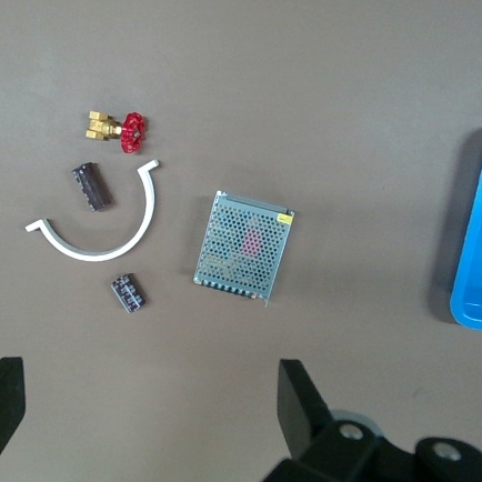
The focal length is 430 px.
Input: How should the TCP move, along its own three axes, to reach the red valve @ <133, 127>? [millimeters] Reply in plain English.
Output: 45mm to the left, 144mm up and 381mm forward to reach the red valve @ <133, 127>.
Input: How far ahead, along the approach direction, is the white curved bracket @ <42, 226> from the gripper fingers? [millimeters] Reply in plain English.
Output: 414mm in the pointing direction.
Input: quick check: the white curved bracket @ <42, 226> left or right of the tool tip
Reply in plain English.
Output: I'd say left.
